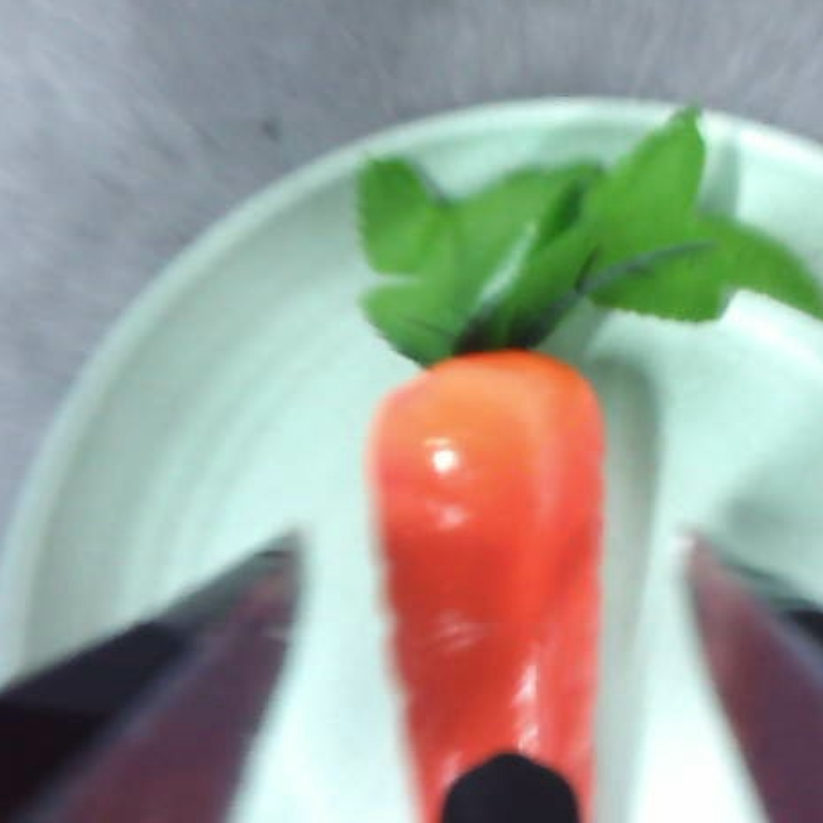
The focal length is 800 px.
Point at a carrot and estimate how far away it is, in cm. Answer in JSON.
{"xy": [492, 557], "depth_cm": 12.0}
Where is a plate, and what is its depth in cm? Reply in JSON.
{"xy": [181, 430], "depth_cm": 17.7}
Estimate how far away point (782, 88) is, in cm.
16.5
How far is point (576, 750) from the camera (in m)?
0.12
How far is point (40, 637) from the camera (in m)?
0.17
